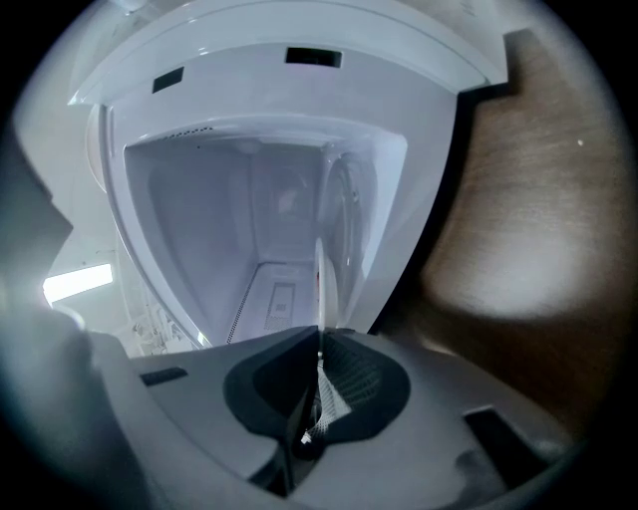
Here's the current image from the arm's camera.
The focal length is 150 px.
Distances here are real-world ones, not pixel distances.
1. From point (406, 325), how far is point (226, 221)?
about 28.7 cm
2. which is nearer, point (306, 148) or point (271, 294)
point (306, 148)
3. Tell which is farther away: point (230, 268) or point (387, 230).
point (230, 268)
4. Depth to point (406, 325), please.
about 11.7 cm
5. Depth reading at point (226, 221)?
about 22.9 cm
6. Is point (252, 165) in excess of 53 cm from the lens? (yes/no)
no
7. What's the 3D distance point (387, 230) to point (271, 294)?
about 30.7 cm
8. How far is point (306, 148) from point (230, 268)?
about 26.5 cm
